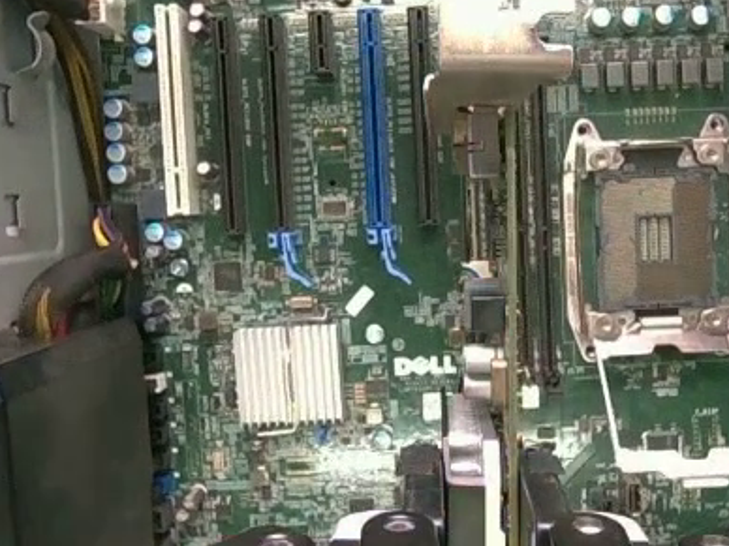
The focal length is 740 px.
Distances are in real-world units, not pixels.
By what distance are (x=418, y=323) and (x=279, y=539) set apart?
22.0 cm

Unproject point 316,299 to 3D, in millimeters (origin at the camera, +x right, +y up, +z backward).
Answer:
(-20, -11, -323)

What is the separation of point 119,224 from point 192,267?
0.116 ft

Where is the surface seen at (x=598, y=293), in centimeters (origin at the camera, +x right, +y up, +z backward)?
(10.0, -0.9, -30.7)

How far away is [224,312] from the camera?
0.328 meters

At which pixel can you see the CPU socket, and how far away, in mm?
(656, 235), 305 mm

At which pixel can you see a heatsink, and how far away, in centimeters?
(288,374), 32.1 centimeters

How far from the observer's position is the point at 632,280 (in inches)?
12.05

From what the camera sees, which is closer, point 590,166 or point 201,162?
point 590,166

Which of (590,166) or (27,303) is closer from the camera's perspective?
(27,303)

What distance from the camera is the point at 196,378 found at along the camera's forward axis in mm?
332

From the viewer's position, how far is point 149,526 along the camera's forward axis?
1.018 ft

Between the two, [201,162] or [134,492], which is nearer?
[134,492]

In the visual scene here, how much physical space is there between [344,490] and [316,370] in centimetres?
5.6

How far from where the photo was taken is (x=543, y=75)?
12.9 centimetres

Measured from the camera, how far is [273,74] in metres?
0.306

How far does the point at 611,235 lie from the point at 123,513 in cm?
22.1

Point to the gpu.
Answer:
[485, 349]

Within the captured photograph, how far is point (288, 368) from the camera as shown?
0.321 metres

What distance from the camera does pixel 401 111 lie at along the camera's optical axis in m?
0.311
